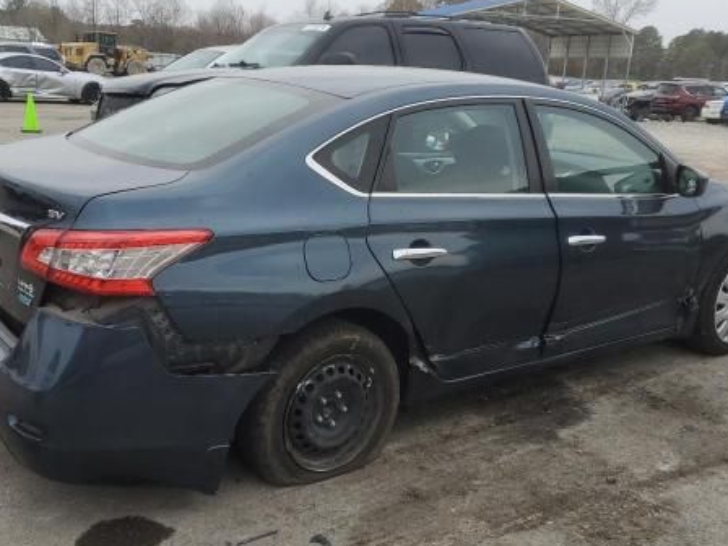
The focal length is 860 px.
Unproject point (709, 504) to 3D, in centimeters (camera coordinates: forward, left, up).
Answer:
(353, -142, -95)

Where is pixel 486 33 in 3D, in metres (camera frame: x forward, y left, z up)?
(8.95, -1.28, 2.50)

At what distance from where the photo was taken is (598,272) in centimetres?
416

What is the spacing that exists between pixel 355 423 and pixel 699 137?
2450cm

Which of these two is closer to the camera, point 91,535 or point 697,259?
point 91,535

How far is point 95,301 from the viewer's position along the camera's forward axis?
281 centimetres

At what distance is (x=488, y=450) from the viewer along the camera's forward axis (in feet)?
12.8

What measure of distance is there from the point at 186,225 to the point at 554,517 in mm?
1811

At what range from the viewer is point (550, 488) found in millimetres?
3587

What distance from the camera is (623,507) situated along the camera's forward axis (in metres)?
3.47

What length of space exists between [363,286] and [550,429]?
146cm

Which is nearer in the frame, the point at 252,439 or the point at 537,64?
the point at 252,439

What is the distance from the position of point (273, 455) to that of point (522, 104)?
6.46 ft

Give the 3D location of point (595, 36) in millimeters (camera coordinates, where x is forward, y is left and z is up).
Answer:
(33688, -9075, 9268)

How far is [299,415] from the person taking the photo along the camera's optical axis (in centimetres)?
329

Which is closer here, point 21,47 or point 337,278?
point 337,278

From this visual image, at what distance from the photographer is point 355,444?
11.6 ft

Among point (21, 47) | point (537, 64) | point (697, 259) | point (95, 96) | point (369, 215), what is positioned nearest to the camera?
point (369, 215)

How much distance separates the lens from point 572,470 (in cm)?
376

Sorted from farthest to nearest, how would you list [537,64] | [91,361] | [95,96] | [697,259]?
1. [95,96]
2. [537,64]
3. [697,259]
4. [91,361]

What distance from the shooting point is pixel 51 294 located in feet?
9.45

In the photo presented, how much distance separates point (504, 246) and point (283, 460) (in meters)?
1.31

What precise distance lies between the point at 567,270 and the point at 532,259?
0.27 m
